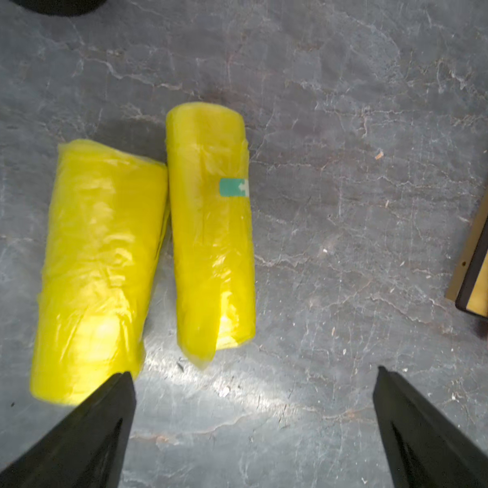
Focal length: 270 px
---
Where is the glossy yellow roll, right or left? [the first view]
left
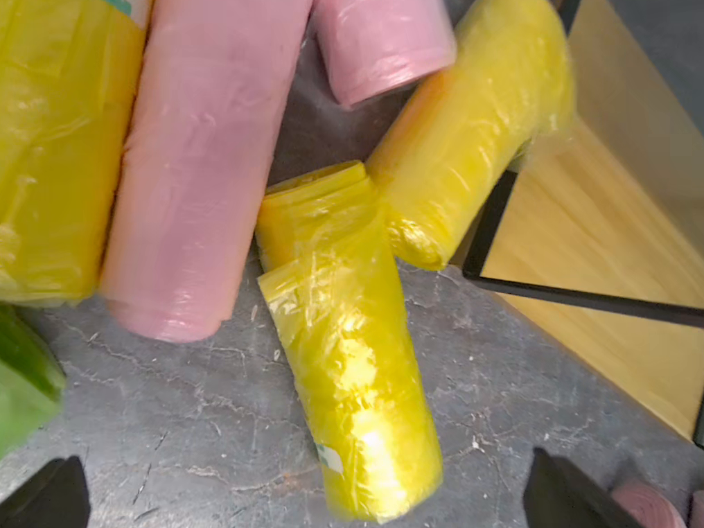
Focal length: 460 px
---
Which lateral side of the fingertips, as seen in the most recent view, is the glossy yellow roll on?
right
